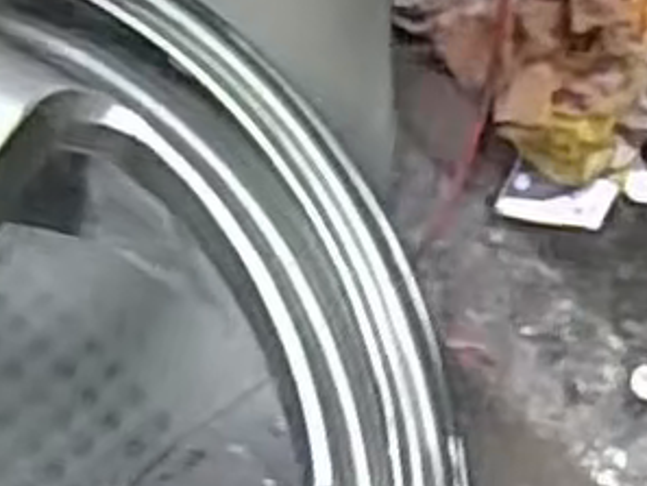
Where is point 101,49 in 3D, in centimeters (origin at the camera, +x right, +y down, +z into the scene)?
(-7.9, -6.9, 55.3)

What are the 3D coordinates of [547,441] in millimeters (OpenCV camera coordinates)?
(224, 198, 1536)

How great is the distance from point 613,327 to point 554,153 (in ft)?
0.640

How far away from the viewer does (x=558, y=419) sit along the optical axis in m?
1.543

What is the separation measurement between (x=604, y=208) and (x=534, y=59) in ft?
0.594

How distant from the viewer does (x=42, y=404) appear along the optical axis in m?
1.586

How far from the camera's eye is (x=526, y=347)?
5.176 ft

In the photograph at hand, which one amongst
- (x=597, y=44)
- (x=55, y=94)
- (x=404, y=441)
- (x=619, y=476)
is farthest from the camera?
(x=597, y=44)

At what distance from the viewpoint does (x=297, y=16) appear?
132.1 centimetres

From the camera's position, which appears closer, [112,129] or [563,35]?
[112,129]

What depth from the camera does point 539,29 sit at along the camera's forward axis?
166.8 centimetres

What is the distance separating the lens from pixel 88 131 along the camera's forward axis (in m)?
0.538

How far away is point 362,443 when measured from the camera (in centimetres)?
47.3

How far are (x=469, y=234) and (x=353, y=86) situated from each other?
0.320 meters

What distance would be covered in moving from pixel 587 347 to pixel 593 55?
0.324 m

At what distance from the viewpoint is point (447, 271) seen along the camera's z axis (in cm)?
161.0

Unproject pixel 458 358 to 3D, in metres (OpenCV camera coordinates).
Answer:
(0.137, 0.117, 1.560)

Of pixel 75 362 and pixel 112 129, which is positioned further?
pixel 75 362

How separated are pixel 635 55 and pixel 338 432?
125.3cm

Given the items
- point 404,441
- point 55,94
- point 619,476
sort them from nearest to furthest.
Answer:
point 404,441 → point 55,94 → point 619,476

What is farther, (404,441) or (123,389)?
(123,389)

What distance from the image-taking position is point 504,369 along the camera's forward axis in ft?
5.158

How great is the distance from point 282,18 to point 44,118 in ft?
2.678
